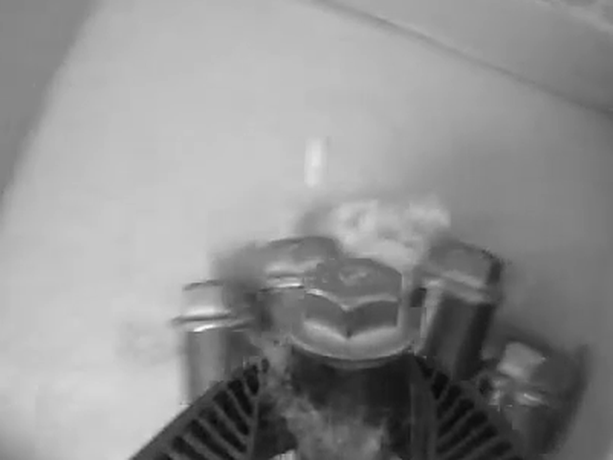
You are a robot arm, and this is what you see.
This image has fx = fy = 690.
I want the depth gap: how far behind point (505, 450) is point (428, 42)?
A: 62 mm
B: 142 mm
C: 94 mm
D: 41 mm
A
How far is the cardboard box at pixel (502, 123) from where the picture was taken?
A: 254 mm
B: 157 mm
B
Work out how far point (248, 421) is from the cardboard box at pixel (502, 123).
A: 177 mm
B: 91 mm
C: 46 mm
B
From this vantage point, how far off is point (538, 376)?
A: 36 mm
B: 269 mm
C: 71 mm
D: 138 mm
D
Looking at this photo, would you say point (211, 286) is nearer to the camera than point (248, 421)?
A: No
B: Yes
A
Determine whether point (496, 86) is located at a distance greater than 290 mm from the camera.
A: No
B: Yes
A
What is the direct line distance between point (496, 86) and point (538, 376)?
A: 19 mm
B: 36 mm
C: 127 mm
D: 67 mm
D
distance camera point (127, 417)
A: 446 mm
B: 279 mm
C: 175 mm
C
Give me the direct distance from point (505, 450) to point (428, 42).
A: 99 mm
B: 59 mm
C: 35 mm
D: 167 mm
A
